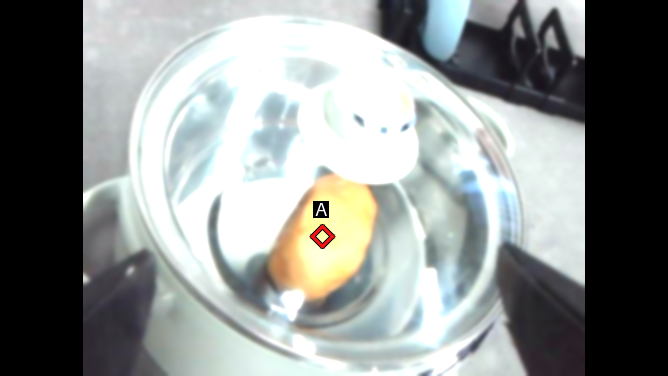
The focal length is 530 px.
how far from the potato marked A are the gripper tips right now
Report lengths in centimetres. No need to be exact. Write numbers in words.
Twenty centimetres.
